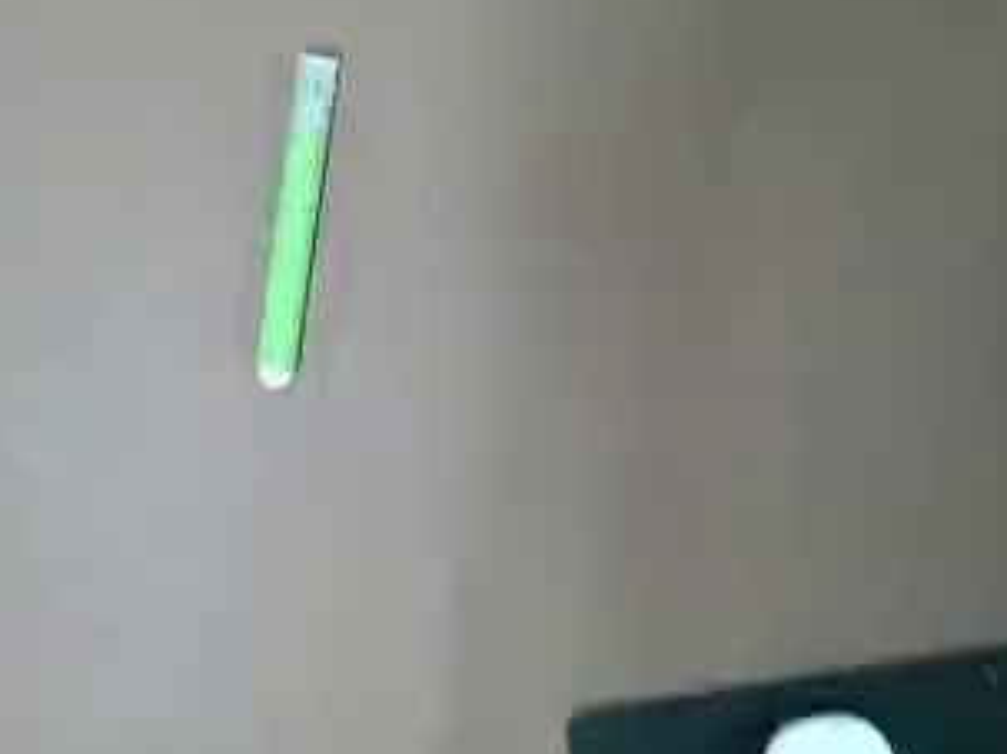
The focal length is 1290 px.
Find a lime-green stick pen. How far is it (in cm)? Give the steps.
Location: (290, 270)
Endpoints: (273, 387), (321, 52)
Apparent size = √((321 − 273)² + (387 − 52)²) = 338 px
Actual size ≈ 13.6 cm
Distance = focal length × actual size / apparent size = 1290 × 13.6 / 338 = 51.9 cm
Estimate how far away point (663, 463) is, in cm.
54.1
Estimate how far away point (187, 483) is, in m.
0.55
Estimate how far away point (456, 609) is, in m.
0.55
